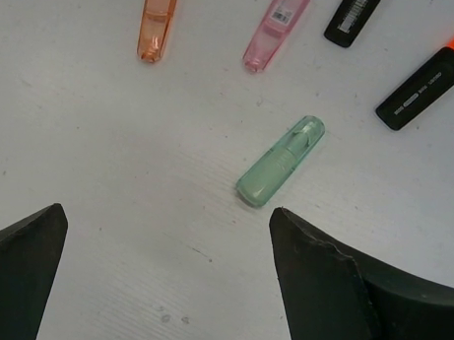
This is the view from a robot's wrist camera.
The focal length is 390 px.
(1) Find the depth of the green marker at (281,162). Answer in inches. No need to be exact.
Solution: roughly 12 in
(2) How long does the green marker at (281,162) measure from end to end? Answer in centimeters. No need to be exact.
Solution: roughly 9 cm
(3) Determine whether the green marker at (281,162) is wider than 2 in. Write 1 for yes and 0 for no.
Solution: 0
